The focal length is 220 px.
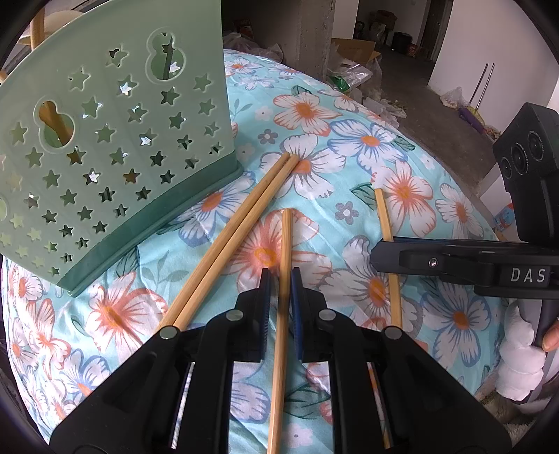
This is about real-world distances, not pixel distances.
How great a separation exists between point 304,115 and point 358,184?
3.47 inches

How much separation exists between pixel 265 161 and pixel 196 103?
0.08 metres

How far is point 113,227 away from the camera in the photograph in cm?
10.9

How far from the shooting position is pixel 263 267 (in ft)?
0.40

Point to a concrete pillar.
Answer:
[310,31]

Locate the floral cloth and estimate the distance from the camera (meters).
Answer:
(367,139), 0.175 meters

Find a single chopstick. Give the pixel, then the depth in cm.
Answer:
[287,238], 13.0 cm

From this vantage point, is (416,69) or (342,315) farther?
(416,69)

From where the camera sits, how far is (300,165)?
16.1 cm

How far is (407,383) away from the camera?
0.04 meters

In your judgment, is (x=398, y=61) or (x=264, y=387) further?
(x=398, y=61)

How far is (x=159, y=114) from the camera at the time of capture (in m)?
0.09

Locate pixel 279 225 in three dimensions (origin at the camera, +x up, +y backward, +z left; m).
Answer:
(-0.002, -0.137, 0.001)

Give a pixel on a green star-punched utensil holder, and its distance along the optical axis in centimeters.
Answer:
(115, 139), 7.6 centimeters

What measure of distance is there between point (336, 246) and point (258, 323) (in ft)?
0.24

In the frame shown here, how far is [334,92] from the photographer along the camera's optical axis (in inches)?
8.86

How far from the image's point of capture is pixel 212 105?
0.10m

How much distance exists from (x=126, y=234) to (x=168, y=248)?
0.04 metres

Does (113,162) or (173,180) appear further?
(173,180)

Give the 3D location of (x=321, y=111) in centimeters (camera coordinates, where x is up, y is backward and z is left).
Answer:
(11.1, -19.3, -4.1)

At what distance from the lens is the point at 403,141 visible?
0.18 metres

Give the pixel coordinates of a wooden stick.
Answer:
(56, 122)
